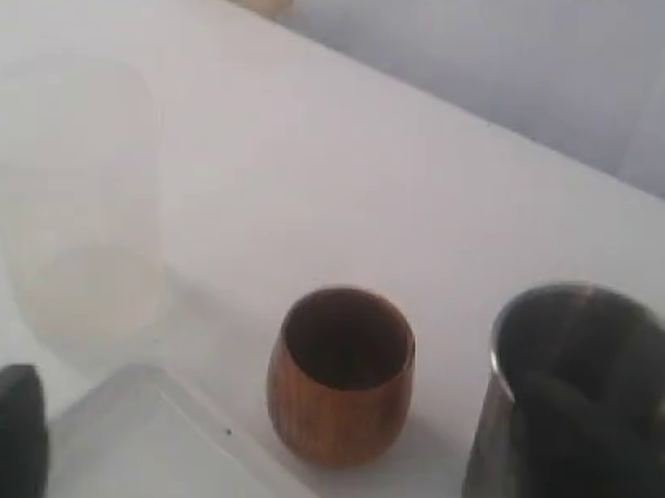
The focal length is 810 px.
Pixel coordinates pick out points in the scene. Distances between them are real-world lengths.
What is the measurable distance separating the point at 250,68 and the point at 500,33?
19.7cm

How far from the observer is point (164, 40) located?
2.360 feet

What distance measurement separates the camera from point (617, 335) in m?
0.398

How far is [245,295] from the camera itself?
20.88 inches

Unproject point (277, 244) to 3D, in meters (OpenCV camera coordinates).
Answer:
(-0.033, -0.004, 0.565)

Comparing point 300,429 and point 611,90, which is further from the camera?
point 611,90

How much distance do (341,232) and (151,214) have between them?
0.152 meters

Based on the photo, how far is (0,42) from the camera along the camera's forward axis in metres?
0.693

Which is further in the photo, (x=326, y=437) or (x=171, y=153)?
(x=171, y=153)

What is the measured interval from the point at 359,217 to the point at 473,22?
7.84 inches

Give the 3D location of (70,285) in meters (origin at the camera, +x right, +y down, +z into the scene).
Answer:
(-0.138, 0.019, 0.457)

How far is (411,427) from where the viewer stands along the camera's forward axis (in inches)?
18.67

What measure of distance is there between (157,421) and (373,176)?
0.251m

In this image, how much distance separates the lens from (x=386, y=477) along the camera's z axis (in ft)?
1.477

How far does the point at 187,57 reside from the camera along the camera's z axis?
0.704 metres

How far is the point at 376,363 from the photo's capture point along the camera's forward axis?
1.444 ft

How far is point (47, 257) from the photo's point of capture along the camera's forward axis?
440 millimetres

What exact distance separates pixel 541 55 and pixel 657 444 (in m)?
0.374

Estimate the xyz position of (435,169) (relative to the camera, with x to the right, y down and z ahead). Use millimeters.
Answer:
(79, -59, 632)

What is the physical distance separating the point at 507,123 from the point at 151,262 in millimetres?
354
